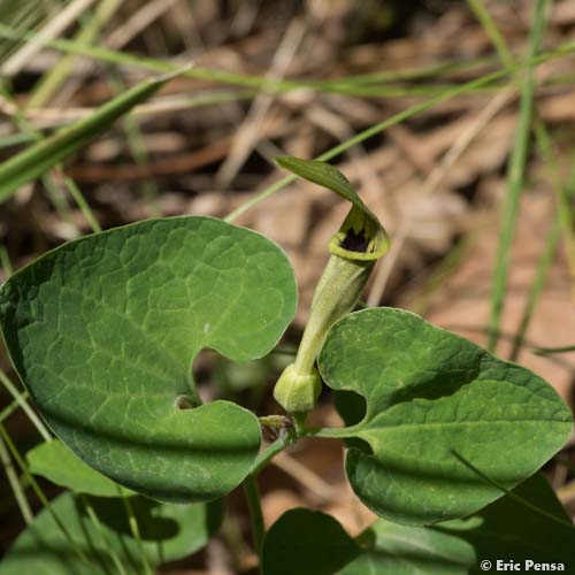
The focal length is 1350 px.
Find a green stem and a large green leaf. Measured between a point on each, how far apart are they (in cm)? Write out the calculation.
Green stem: pixel (254, 511), depth ≈ 19.8 cm
Large green leaf: pixel (70, 470), depth ≈ 20.1 cm
Difference in the image plane ≈ 2.8 cm
Depth difference = 20.1 − 19.8 = 0.3 cm
Total distance = √(difference in the image plane² + depth difference²) = √(2.8² + 0.3²) = 2.8 cm
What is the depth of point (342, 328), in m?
0.18
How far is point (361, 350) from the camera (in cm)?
17.9
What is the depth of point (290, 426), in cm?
18.6
